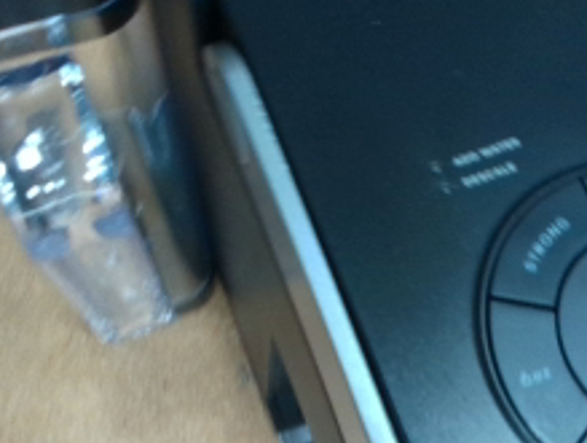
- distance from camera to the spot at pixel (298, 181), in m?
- 0.165 meters.
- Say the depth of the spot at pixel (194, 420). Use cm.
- 44.4 centimeters.
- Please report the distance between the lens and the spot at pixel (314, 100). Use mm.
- 170 millimeters.
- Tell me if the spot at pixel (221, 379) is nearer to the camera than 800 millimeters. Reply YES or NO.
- YES.
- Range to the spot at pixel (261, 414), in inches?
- 17.6 inches.
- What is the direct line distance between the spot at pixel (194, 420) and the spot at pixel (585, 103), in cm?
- 32.4 centimeters.
